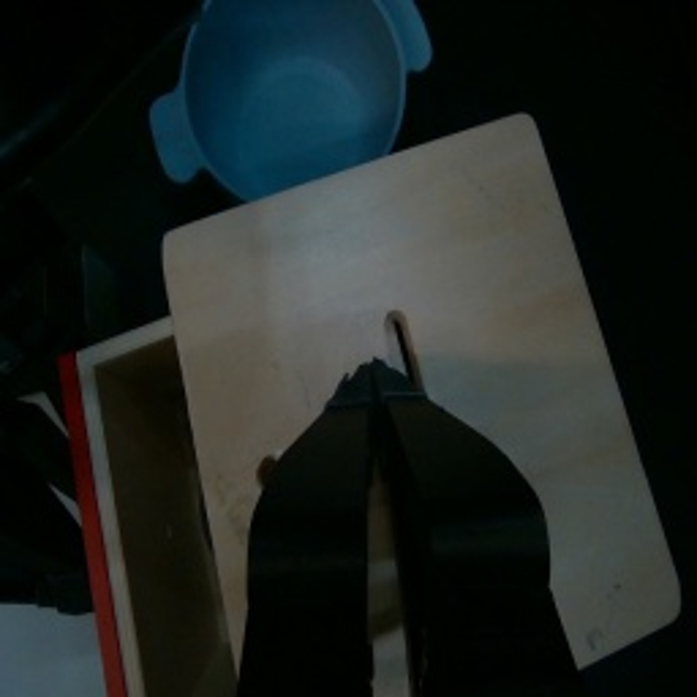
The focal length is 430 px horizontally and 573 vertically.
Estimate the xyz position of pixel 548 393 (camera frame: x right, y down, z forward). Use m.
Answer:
(0.070, 0.011, 0.145)

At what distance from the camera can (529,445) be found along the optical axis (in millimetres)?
143

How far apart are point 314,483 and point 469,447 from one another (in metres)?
0.033

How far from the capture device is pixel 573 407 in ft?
0.478

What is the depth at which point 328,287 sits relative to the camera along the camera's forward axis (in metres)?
0.145

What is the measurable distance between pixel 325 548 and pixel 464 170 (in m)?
0.120

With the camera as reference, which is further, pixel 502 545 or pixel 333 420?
pixel 333 420

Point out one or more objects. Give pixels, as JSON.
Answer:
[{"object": "blue-grey bowl", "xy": [284, 99]}]

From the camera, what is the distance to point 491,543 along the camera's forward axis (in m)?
0.071

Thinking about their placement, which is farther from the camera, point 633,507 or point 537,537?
point 633,507

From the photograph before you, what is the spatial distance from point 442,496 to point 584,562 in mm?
94

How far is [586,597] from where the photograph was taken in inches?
5.49

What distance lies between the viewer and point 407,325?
0.145m

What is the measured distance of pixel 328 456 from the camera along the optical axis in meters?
0.091

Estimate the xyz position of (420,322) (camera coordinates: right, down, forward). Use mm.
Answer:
(25, -7, 145)

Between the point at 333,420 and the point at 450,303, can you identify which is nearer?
the point at 333,420

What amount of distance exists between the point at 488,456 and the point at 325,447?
34mm

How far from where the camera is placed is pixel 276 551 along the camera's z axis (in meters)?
0.071
